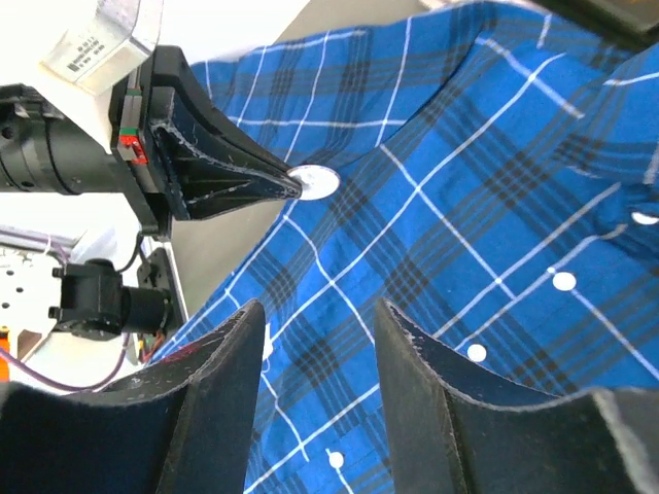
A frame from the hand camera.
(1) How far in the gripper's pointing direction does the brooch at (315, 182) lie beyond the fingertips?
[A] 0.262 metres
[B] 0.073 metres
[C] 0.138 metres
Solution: [C] 0.138 metres
